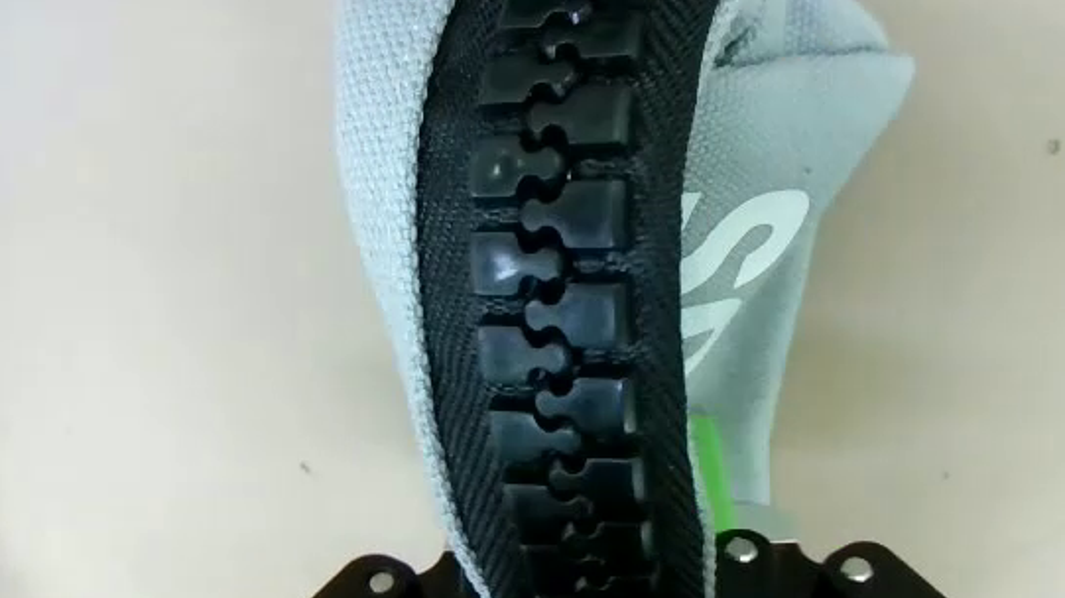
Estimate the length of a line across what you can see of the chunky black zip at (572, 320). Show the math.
Real size ≈ 2.4 cm
Edge pixels: (424, 313), (678, 325)
Apparent size = sqrt((678 - 424)^2 + (325 - 313)^2) = 254 px
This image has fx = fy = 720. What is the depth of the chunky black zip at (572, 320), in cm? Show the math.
Depth = focal length * real size / apparent size = 720 * 2.4 / 254 = 6.8 cm
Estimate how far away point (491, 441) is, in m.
0.069
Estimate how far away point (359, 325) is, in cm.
15.9
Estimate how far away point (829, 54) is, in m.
0.108
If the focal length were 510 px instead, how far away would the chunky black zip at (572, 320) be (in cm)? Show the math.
Depth = focal length * real size / apparent size = 510 * 2.4 / 254 = 4.8 cm
